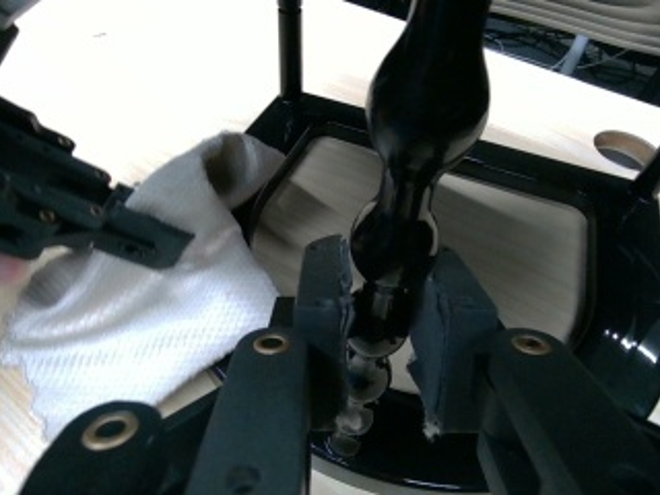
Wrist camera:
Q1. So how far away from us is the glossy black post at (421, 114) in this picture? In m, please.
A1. approx. 0.072 metres

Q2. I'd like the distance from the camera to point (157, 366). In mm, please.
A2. approx. 197 millimetres

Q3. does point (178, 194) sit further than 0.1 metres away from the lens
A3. yes

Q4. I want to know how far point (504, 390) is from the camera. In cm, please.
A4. approx. 6.7 centimetres

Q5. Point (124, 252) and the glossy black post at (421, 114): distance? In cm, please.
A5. approx. 16.4 centimetres

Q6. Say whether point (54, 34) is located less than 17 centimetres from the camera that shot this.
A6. no

